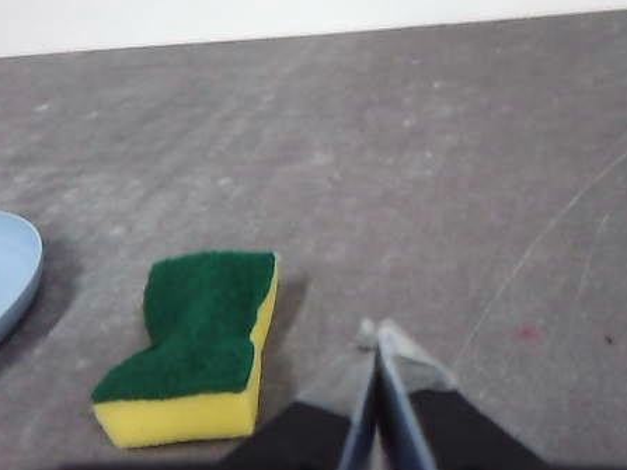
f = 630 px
Input: Estimate how far from the lens point (470, 103) is.
(A) 83.3 cm
(B) 130.5 cm
(C) 53.2 cm
Output: C
Input: What's the depth of the sponge at (195, 345) in this frame?
(A) 28.7 cm
(B) 47.3 cm
Output: A
Input: How much extra depth does point (591, 133) have over point (23, 383)?
(A) 36.7 cm
(B) 20.0 cm
(C) 10.9 cm
Output: C
Input: Find the distance between point (424, 378) and the camera.
(A) 10.5 cm
(B) 14.8 cm
(C) 7.4 cm
Output: A
Input: What is the direct line distance between point (317, 279) and point (392, 215)?
(A) 20.1 cm
(B) 33.2 cm
(C) 12.2 cm
(D) 7.4 cm
Output: D
